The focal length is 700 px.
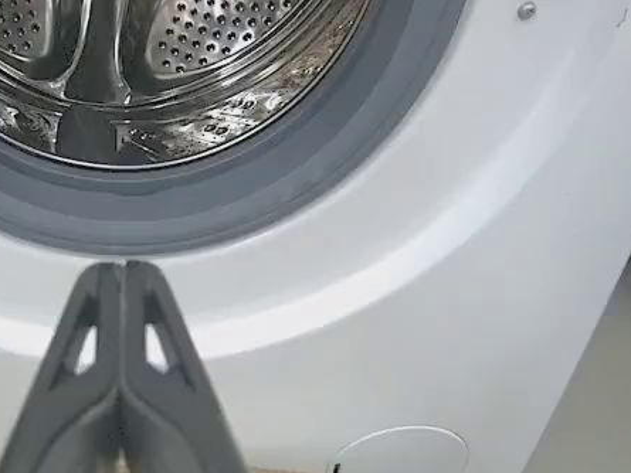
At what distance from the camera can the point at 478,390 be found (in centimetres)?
54.7

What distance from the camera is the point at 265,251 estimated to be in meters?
0.451

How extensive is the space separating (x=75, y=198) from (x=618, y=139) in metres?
0.318

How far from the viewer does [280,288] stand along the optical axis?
469 millimetres

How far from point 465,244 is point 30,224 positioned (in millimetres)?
266

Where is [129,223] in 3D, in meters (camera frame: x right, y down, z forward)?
(-0.115, -0.008, 0.419)

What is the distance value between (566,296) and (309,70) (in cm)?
22.4

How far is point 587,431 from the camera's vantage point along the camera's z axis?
0.763 meters

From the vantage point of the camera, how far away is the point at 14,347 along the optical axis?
434mm

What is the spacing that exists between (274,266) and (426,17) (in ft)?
0.575

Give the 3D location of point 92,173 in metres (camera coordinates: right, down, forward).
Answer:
(-0.156, -0.044, 0.470)

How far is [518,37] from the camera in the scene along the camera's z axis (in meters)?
0.401

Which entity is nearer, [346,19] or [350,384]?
[346,19]

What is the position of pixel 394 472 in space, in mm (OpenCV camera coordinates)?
(61, 194, 596)

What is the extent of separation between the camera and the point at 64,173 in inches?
18.17

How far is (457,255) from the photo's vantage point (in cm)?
45.7

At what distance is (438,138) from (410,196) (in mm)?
40

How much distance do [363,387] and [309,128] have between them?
19.7 centimetres

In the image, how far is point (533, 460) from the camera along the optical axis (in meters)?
0.726

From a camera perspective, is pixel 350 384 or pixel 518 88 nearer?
pixel 518 88
